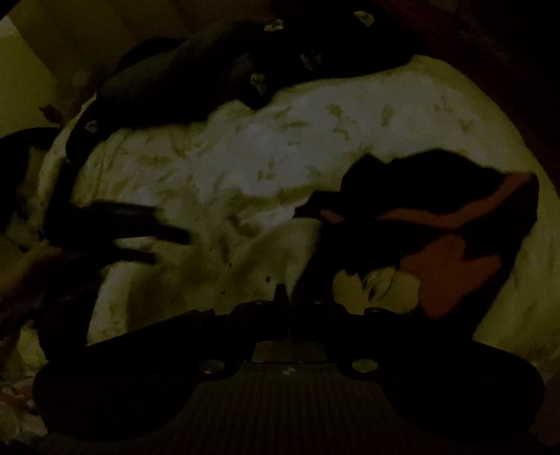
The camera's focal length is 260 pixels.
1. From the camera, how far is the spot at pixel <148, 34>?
117.0 cm
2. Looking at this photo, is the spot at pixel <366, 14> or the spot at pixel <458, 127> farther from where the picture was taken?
the spot at pixel <366, 14>
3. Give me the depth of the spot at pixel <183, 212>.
39.5 cm
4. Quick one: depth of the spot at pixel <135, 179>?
49.3 cm
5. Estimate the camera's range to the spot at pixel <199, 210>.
38.2 cm
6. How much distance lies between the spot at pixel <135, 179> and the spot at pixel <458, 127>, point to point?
61.3 cm
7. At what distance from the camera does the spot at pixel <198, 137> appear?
48.2 cm
